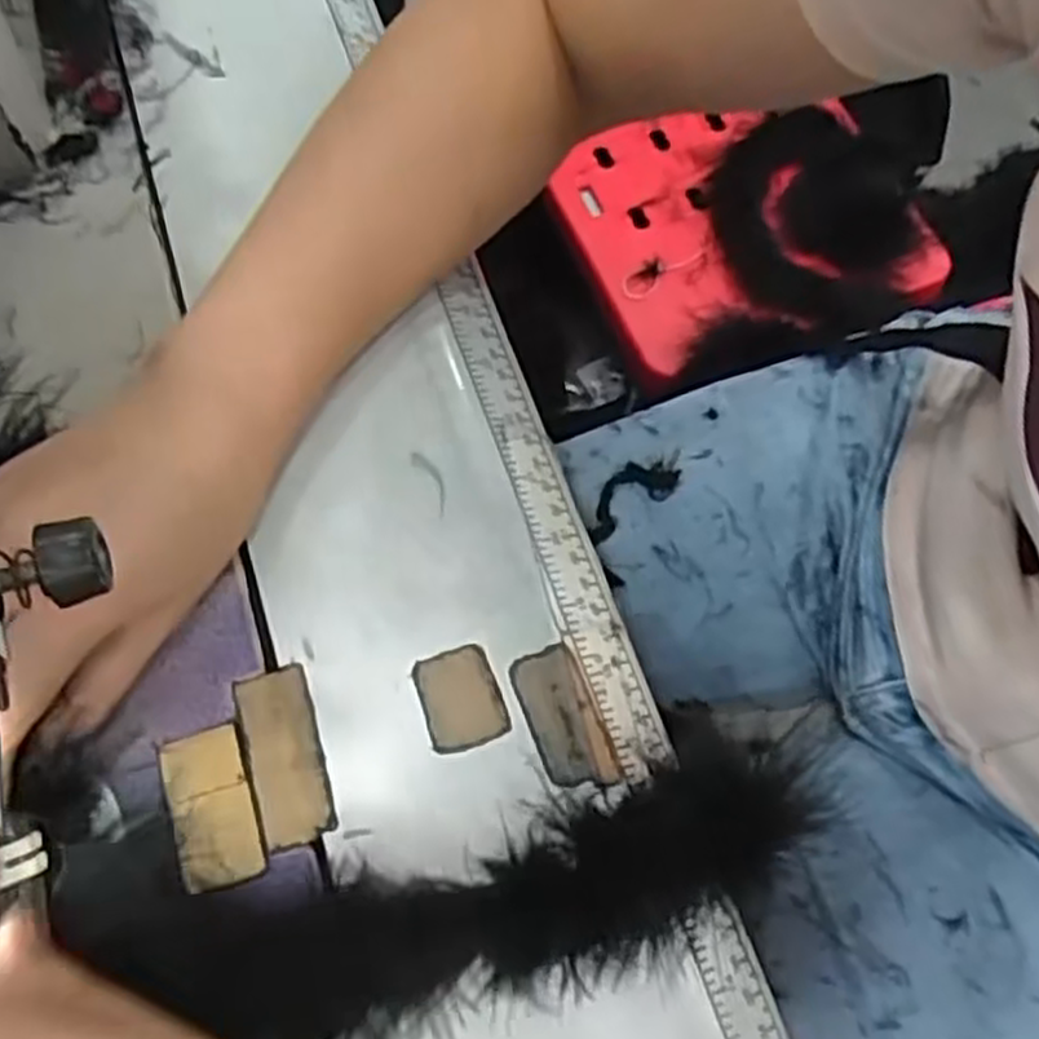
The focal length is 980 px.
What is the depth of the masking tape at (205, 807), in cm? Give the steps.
Edges: (196, 732), (230, 886)
Actual size ≈ 4.9 cm
Apparent size = sqrt((230 - 196)^2 + (886 - 732)^2) = 158 px
Depth = focal length * actual size / apparent size = 980 * 4.9 / 158 = 30.4 cm
